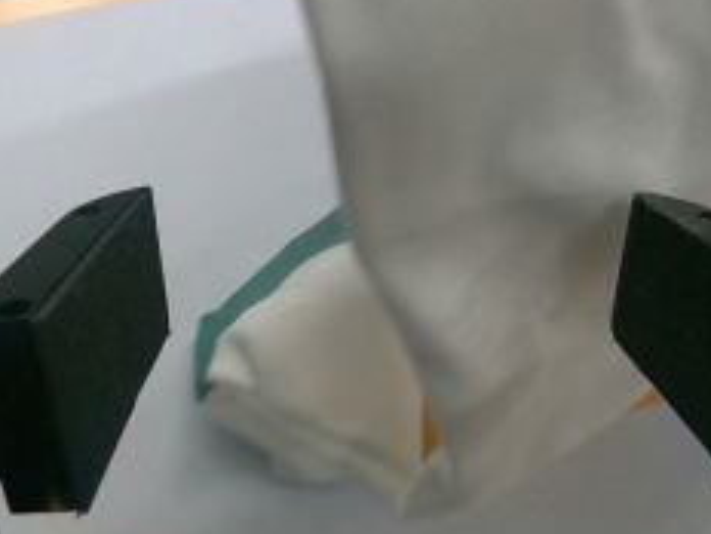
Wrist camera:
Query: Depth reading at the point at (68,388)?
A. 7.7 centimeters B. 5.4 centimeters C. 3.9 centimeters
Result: A
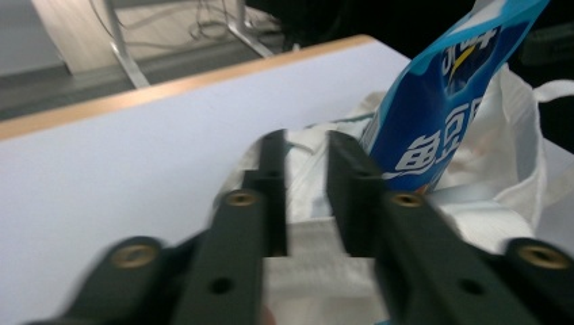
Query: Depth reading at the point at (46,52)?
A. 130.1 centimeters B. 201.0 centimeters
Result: A
